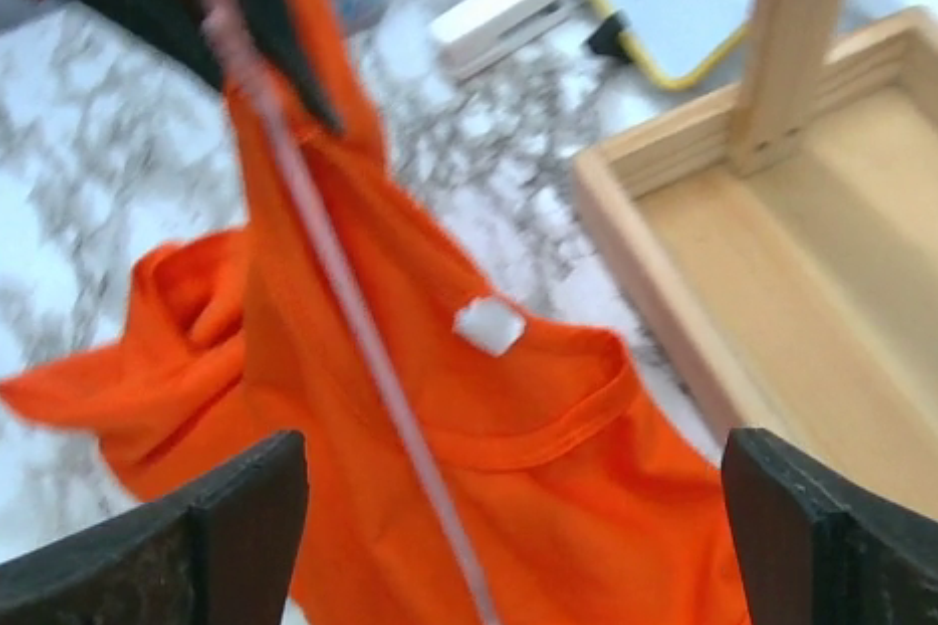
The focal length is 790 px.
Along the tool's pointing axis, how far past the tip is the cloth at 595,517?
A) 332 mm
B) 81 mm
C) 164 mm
B

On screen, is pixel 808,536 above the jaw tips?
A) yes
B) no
B

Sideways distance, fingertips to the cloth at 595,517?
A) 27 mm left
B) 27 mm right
B

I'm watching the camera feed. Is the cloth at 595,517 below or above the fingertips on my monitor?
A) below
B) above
A

